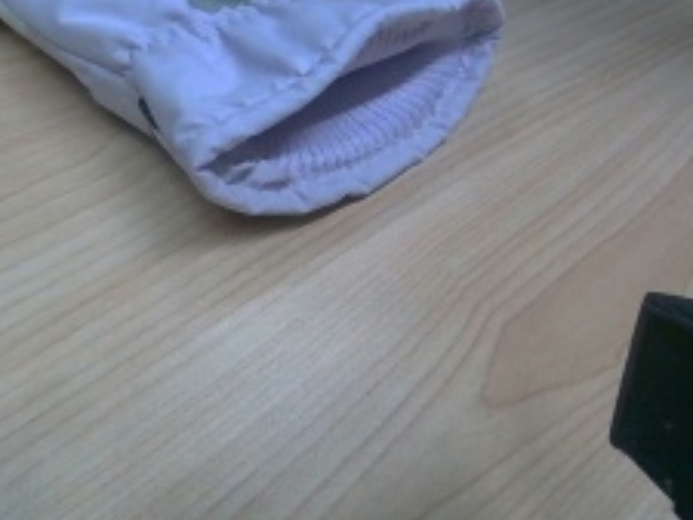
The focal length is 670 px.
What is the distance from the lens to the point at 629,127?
232 mm

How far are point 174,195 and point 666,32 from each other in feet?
0.68

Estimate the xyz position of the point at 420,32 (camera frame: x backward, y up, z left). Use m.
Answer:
(-0.194, 0.063, -0.019)

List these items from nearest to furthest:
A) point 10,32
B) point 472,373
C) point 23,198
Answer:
1. point 472,373
2. point 23,198
3. point 10,32

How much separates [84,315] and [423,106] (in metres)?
0.12

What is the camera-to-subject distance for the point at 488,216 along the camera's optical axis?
194mm

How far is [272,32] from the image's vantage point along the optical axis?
187mm

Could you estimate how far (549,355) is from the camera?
16.1 centimetres

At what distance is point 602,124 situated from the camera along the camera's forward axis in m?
0.23

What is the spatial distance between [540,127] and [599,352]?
0.09 metres

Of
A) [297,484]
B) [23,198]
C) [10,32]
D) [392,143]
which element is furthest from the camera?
[10,32]

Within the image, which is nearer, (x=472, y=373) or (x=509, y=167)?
(x=472, y=373)

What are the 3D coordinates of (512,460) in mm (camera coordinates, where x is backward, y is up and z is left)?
(-140, -40, -33)

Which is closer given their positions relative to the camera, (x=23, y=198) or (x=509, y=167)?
(x=23, y=198)

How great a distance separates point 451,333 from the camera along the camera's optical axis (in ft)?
0.53

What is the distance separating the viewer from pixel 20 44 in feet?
0.78

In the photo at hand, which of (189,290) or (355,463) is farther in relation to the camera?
(189,290)

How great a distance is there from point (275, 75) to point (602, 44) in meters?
0.15

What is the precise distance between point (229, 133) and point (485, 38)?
99 mm

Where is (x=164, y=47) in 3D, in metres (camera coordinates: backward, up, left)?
(-0.176, 0.057, 0.049)

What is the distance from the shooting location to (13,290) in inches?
5.99

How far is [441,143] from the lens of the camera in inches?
8.48

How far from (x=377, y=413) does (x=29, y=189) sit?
116 millimetres
